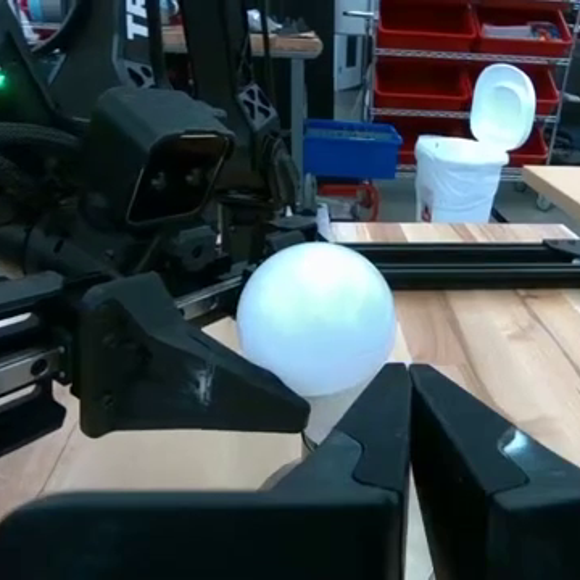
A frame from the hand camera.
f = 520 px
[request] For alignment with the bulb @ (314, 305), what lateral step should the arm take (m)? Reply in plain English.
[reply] To be in line with the bulb @ (314, 305), the fingertips should slide 0.026 meters to the left.
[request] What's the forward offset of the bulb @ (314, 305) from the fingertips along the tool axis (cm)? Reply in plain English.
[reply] Measured along the approach axis, the fingertips are short of the bulb @ (314, 305) by 7.8 centimeters.
